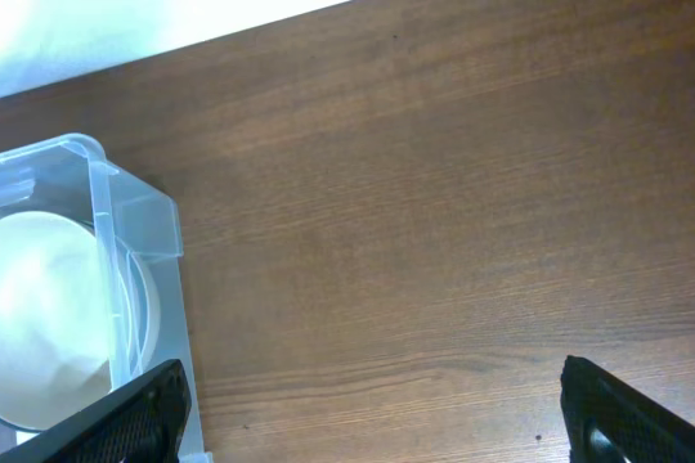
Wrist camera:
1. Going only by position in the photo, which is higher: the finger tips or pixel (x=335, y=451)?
The finger tips
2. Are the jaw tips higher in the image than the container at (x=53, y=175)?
No
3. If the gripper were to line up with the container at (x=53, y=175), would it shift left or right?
Left
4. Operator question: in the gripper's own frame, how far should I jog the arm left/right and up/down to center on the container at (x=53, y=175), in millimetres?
Left: 290 millimetres, down: 41 millimetres
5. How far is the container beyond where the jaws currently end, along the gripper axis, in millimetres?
293 millimetres
